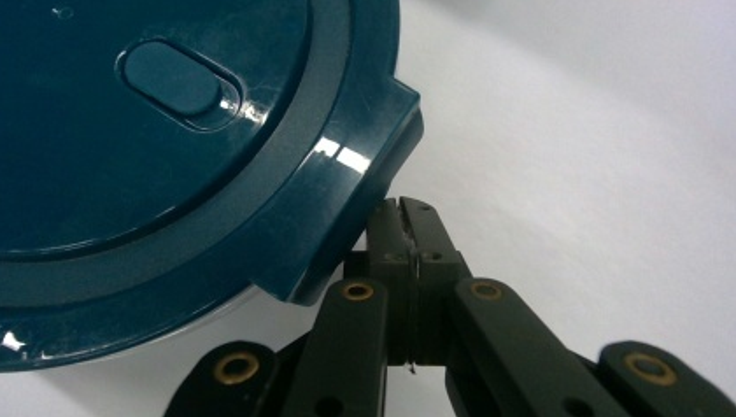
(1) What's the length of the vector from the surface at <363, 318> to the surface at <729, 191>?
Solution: 174 mm
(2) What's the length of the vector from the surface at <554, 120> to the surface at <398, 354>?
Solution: 126 mm
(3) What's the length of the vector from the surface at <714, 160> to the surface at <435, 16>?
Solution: 131 mm
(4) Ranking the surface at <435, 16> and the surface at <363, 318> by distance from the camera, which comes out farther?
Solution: the surface at <435, 16>
